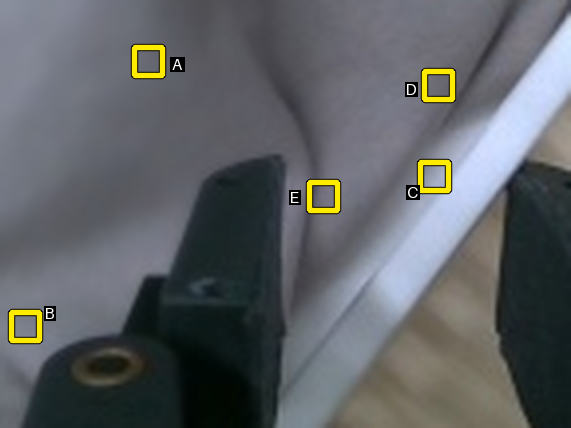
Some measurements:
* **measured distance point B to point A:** 2 in
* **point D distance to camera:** 7 in
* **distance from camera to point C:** 7 in
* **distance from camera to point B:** 7 in
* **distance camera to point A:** 7 in
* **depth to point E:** 7 in
